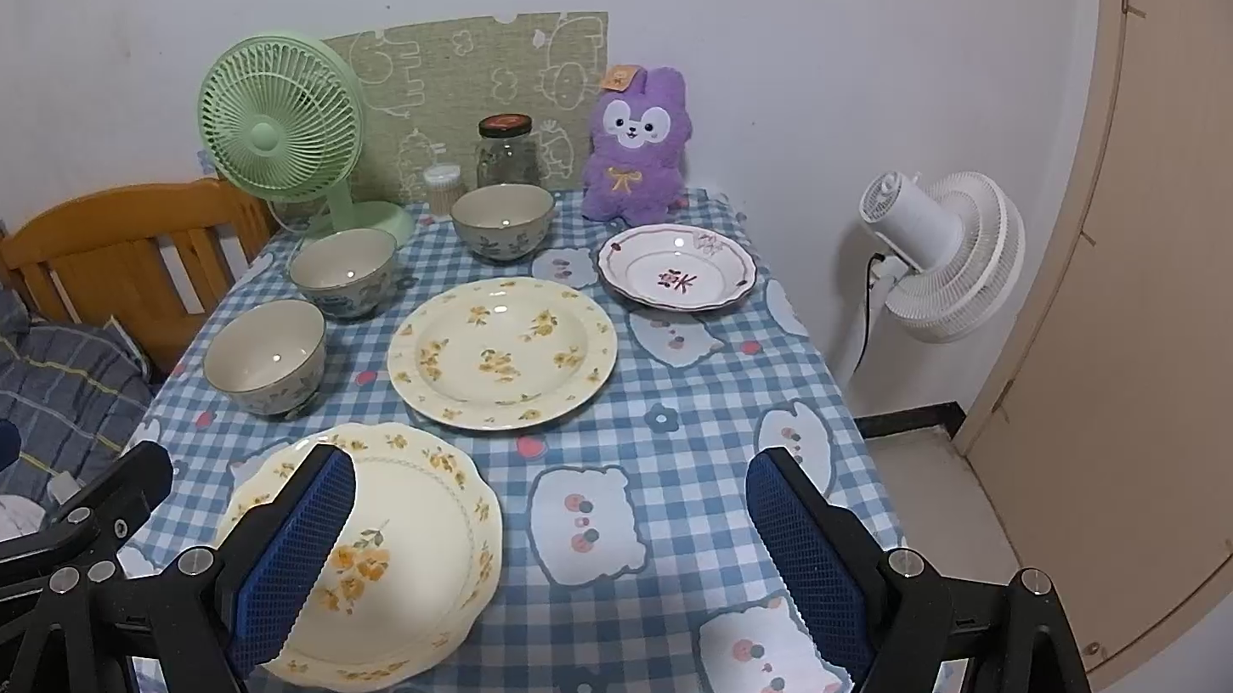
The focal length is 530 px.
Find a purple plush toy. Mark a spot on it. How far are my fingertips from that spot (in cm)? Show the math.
Where the fingertips would meet: at (553, 452), depth: about 12.9 cm
Purple plush toy: at (640, 129), depth: about 64.5 cm
Forward = object depth - fingertip depth = 64.5 - 12.9 = 51.6 cm
Right of the fingertips: about 11.7 cm
Down from the fingertips: about -26.8 cm
Straight-line distance = sqrt(forward^2 + right^2 + down^2) = sqrt(51.6^2 + 11.7^2 + (-26.8)^2) = 59.3 cm
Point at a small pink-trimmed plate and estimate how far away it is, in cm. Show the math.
Position in the image: (673, 267)
Edges: (599, 267), (755, 267)
Apparent span = 755 - 599 = 156 px
Physical span: about 17.5 cm
Distance = focal length * physical span / apparent span = 530 * 17.5 / 156 = 59.5 cm
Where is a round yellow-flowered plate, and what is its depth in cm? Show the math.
Position in the image: (508, 352)
Edges: (388, 354), (616, 354)
Apparent span = 616 - 388 = 228 px
Physical span: about 20.5 cm
Distance = focal length * physical span / apparent span = 530 * 20.5 / 228 = 47.7 cm
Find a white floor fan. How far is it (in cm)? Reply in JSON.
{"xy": [957, 236], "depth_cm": 60.4}
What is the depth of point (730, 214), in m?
0.718
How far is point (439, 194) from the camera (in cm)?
71.3
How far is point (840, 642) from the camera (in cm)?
6.6
